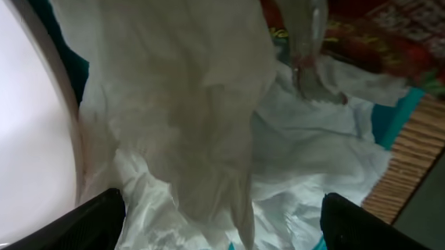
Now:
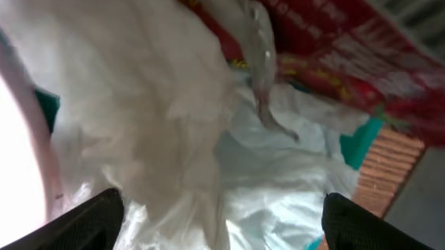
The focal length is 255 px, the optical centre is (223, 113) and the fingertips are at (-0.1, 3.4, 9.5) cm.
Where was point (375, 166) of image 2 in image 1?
[402, 151]
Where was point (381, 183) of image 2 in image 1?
[407, 168]
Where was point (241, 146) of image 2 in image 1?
[268, 126]
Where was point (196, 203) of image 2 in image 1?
[224, 181]
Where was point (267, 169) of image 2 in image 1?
[294, 150]
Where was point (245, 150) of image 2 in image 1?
[273, 130]
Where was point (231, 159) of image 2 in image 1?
[260, 137]
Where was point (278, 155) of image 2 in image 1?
[306, 136]
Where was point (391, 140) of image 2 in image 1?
[421, 123]
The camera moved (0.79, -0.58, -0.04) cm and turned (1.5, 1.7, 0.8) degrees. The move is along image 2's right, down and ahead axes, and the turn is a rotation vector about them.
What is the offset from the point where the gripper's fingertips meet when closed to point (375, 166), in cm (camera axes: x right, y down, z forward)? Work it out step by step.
Same point in image 1: (402, 151)
Lens distortion: small
Without the rotation = (402, 151) rotated by (-1.5, -1.7, -0.8) degrees = (392, 155)
Shift in x = 392 - 375 = 17 px
Pixels from centre = 392 - 223 = 169 px
Depth = (focal length * move right - pixels from centre * move ahead) / shift = (255 * 0.79 - 169 * (-0.04)) / 17 = (201.45 - (-6.76)) / 17 = 208.21 / 17 = 12.2 cm
Right of the camera = (x - centre x) * depth / focal length = (375 - 223) * 12.2 / 255 = 7.3 cm
Down from the camera = (y - centre y) * depth / focal length = (166 - 113) * 12.2 / 255 = 2.5 cm
Offset = (right, down, depth) - fingertips = (7.3, 2.5, 12.2) - (-0.1, 3.4, 9.5) = (7.4, -0.9, 2.7) cm
Between the fingers? no
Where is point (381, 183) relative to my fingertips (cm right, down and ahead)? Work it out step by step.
Same point in image 1: (407, 168)
Lens distortion: small
Without the rotation = (407, 168) rotated by (-1.5, -1.7, -0.8) degrees = (398, 171)
Shift in x = 398 - 381 = 17 px
Pixels from centre = 398 - 223 = 175 px
Depth = (focal length * move right - pixels from centre * move ahead) / shift = (255 * 0.79 - 175 * (-0.04)) / 17 = (201.45 - (-7)) / 17 = 208.45 / 17 = 12.3 cm
Right of the camera = (x - centre x) * depth / focal length = (381 - 223) * 12.3 / 255 = 7.6 cm
Down from the camera = (y - centre y) * depth / focal length = (183 - 113) * 12.3 / 255 = 3.4 cm
Offset = (right, down, depth) - fingertips = (7.6, 3.4, 12.3) - (-0.1, 3.4, 9.5) = (7.7, 0.0, 2.8) cm
Between the fingers? no
